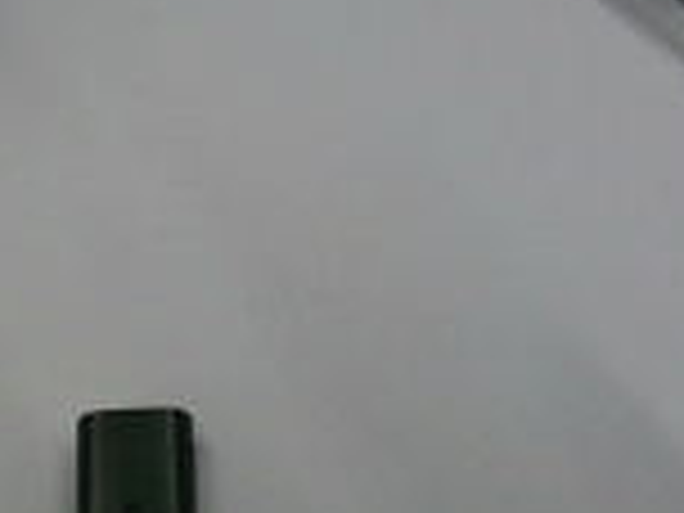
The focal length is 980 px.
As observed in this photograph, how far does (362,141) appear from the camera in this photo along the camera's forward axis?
0.204 m

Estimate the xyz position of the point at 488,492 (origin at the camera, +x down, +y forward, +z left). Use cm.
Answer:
(3.8, 15.9, -2.3)

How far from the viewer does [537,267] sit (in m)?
0.187

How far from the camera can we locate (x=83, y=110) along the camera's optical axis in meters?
0.204

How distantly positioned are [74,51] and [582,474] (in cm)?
13.8

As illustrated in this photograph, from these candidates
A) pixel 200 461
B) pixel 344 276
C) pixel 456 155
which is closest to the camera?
pixel 200 461

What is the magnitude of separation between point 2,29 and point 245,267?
0.089m

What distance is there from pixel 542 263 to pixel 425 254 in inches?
0.83

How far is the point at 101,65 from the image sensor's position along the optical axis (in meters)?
0.214

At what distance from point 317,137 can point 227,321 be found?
1.92 inches

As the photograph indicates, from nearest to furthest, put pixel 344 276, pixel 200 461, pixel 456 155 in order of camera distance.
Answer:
pixel 200 461 → pixel 344 276 → pixel 456 155

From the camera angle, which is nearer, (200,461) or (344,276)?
(200,461)

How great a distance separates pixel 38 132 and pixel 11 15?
40 millimetres

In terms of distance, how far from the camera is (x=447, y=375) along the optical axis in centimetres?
17.2

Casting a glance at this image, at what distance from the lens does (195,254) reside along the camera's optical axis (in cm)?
18.3

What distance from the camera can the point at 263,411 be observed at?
16.4 centimetres

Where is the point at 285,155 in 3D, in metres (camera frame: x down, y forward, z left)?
(-0.020, 0.200, 0.012)

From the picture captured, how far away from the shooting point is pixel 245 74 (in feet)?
0.704

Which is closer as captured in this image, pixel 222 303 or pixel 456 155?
pixel 222 303

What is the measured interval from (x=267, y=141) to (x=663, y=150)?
78mm

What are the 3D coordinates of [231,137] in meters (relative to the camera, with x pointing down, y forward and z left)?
(-0.024, 0.202, 0.023)

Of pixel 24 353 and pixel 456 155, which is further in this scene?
pixel 456 155

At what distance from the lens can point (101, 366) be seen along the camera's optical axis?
167mm
